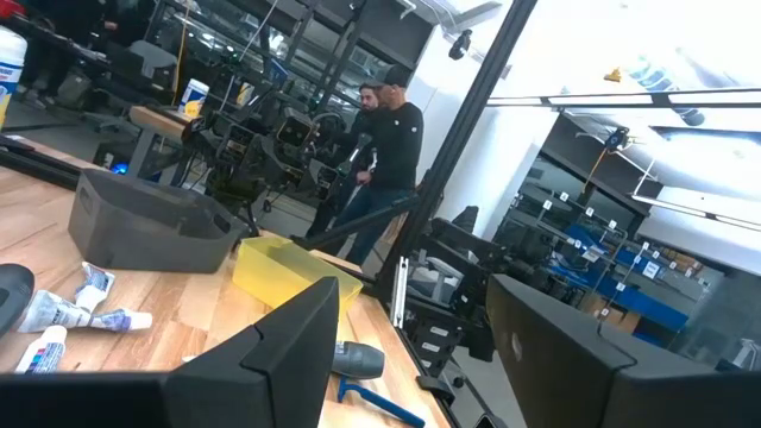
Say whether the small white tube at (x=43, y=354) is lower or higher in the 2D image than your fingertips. Lower.
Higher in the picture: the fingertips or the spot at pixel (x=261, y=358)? The fingertips.
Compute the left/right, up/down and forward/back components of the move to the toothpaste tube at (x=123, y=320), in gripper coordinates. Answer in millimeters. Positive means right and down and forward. [-268, 169, 223]
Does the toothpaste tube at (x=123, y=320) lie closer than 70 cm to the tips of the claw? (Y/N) Y.
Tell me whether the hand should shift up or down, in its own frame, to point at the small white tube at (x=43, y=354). down
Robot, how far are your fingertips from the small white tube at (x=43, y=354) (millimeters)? 346
